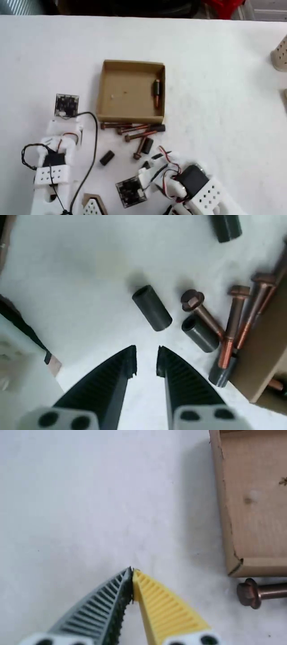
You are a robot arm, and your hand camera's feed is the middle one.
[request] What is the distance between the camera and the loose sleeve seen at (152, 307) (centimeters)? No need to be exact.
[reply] 16 cm.
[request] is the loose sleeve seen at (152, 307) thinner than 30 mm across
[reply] Yes.
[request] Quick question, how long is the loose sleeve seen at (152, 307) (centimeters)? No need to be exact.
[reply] 4 cm.
